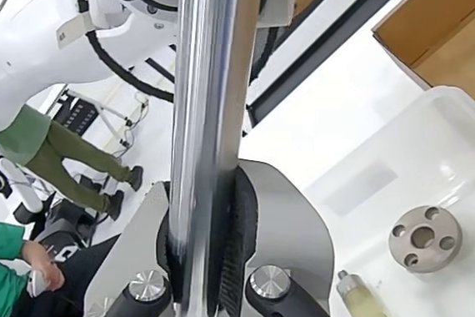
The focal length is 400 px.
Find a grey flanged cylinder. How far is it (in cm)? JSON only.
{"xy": [426, 235], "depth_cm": 31.5}
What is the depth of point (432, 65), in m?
0.406
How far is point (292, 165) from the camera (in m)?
0.522
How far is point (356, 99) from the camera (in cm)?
49.0
